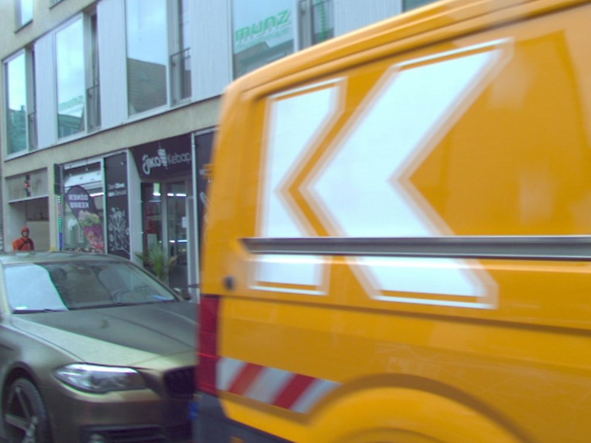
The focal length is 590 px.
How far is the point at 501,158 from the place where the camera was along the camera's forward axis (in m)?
1.76

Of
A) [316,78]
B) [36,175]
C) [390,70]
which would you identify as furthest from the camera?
[36,175]

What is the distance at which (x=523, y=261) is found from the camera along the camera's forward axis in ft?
5.04

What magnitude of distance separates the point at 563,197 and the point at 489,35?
54 centimetres

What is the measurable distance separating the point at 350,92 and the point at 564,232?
0.84 meters

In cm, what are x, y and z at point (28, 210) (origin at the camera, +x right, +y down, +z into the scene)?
(-735, -28, 1655)

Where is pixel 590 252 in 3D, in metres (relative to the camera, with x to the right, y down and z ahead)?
(0.74, 0.08, 1.46)

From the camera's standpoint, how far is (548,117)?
1600mm

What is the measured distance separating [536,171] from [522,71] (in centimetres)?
28

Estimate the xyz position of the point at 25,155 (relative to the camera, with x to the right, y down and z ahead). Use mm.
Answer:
(-6772, -1593, 15095)

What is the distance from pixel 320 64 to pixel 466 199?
2.80ft

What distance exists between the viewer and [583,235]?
4.94ft

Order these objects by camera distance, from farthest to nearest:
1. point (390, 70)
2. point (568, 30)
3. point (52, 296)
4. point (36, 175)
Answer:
1. point (36, 175)
2. point (52, 296)
3. point (390, 70)
4. point (568, 30)

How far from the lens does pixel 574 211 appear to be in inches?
59.6

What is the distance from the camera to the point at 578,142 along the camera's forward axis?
1544 millimetres

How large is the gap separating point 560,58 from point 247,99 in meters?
1.31

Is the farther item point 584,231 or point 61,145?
point 61,145

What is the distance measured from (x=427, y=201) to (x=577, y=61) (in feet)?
1.79

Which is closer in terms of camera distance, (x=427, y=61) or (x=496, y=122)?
(x=496, y=122)

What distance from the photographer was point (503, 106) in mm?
1649

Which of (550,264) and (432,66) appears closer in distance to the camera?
(550,264)

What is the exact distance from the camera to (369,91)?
1957mm

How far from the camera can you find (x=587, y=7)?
5.21ft
